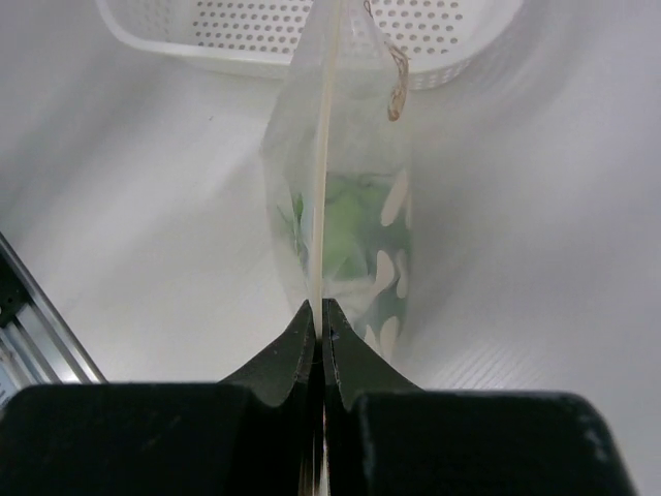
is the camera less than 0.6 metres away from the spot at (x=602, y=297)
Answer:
Yes
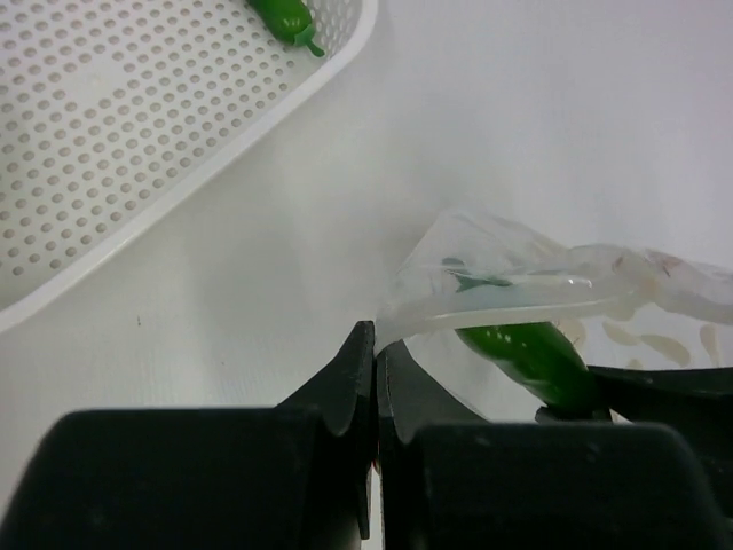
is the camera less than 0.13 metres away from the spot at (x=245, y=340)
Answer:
No
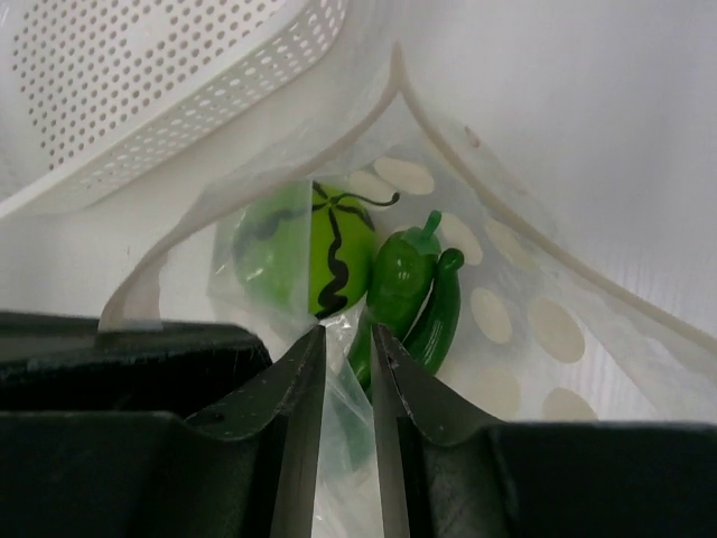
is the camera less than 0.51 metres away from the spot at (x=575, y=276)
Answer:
Yes
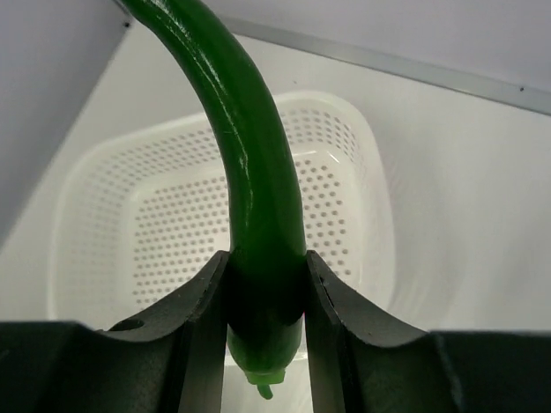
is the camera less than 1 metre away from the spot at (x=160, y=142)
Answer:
Yes
